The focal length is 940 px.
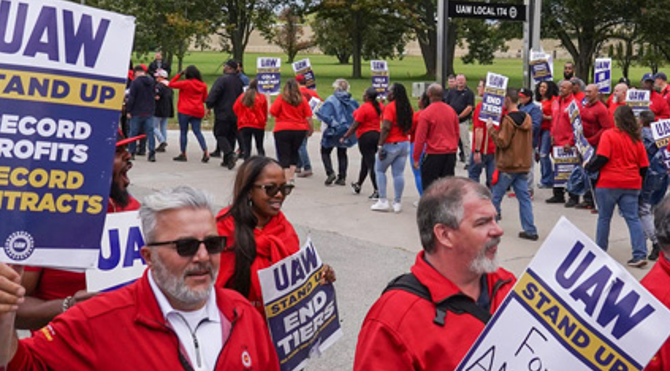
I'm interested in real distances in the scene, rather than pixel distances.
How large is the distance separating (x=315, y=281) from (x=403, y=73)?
194ft

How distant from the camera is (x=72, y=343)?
9.72ft

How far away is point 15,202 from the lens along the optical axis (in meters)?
2.97

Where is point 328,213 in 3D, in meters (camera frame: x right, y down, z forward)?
(-0.09, 0.40, 13.45)

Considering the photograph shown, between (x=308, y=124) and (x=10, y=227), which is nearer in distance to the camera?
(x=10, y=227)

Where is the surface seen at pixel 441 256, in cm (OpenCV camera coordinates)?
(37, 24, 322)

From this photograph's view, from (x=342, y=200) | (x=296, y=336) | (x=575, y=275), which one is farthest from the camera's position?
(x=342, y=200)

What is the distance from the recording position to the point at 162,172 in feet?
56.4

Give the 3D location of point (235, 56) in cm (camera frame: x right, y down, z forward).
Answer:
(-572, -744, 5473)

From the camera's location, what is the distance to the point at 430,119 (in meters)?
12.4

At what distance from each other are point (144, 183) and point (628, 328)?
13.8 meters

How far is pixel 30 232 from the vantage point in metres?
2.99

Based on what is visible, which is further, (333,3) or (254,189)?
(333,3)

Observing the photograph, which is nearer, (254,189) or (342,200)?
(254,189)

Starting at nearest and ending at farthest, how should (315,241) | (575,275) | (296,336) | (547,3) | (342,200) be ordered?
(575,275)
(296,336)
(315,241)
(342,200)
(547,3)

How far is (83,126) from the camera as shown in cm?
313

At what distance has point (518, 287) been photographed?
2784 millimetres

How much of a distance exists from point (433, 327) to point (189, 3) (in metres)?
50.4

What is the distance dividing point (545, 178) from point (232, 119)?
6003mm

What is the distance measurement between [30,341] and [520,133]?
31.1 feet

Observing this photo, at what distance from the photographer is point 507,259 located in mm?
10444

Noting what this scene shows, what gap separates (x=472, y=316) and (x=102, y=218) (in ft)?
4.15

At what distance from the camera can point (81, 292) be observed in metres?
4.14
